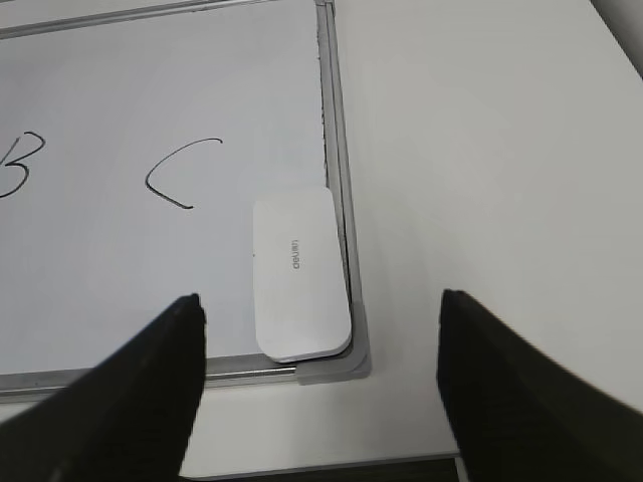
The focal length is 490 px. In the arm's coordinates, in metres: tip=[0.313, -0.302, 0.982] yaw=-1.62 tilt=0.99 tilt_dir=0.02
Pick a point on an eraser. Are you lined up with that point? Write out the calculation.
Eraser: pixel (298, 272)
Where the gripper would land, going straight down: (350, 449)
Gap right in the picture: about -0.029 m
Gap up in the picture: about 0.108 m
Picture right, in the arm's axes = (cos(yaw), sin(yaw)) = (cos(-1.62), sin(-1.62)) = (-0.049, -0.999)
Picture up, in the arm's axes = (-sin(yaw), cos(yaw)) = (0.999, -0.049)
Move = gap right * picture right + gap up * picture up = -0.029 * (-0.049, -0.999) + 0.108 * (0.999, -0.049) = (0.109, 0.024) m
New position = tip + move = (0.313, -0.302) + (0.109, 0.024) = (0.422, -0.278) m
Length of the move = sqrt(0.109^2 + 0.024^2) = 0.112 m
Lined up (within 0.02 m)? 0.112 >= 0.02, so no
